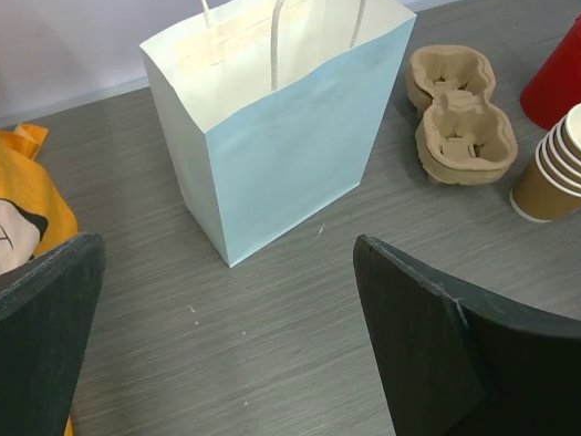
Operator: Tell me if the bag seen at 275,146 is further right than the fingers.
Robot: yes
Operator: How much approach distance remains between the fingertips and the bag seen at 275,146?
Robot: around 19.0 cm
